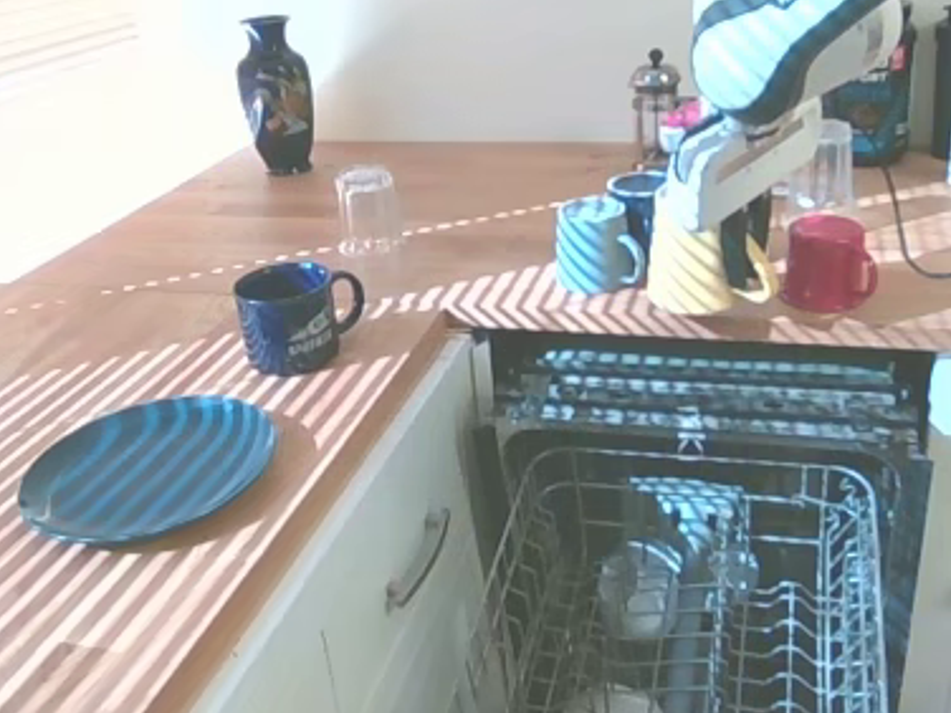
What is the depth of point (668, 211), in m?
0.90
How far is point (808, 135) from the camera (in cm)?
96.7
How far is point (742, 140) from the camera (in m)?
0.89
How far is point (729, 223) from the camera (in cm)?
95.2
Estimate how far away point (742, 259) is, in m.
0.97
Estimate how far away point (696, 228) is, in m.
0.89
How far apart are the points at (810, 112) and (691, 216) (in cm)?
17.9
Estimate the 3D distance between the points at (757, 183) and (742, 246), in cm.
6.5
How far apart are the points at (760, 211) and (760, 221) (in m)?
0.01
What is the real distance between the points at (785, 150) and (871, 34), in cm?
20.0
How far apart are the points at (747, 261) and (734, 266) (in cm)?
1.5
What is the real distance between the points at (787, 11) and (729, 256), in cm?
33.9
